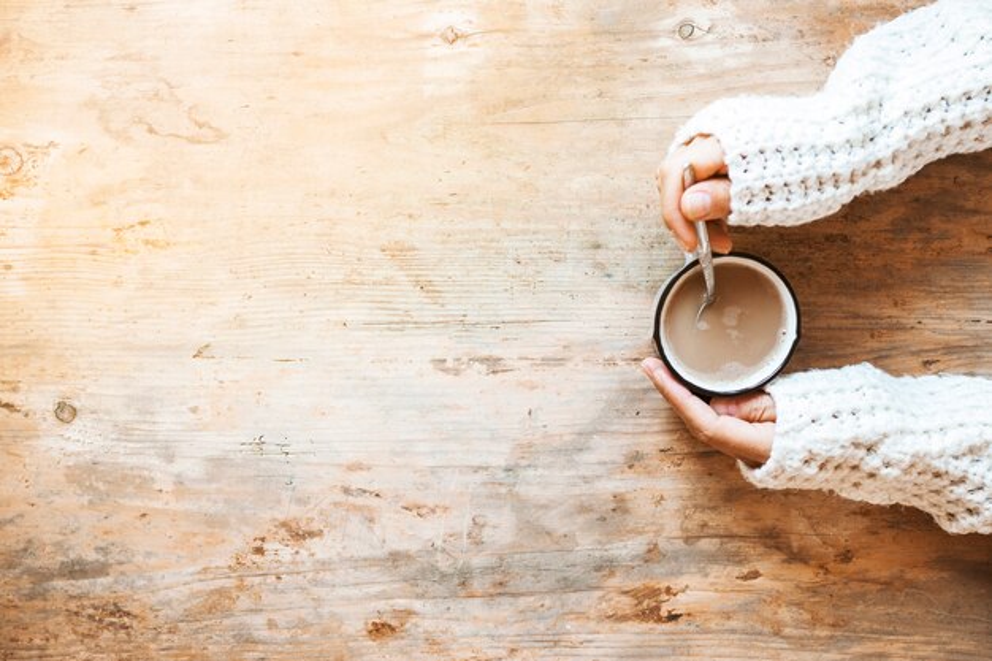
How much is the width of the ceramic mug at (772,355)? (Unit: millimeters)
~87 millimeters
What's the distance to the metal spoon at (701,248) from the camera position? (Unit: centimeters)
~69.6 centimeters
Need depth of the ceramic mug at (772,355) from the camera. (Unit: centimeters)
~72.0 centimeters
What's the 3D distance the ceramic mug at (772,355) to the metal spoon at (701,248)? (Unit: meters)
~0.085 meters
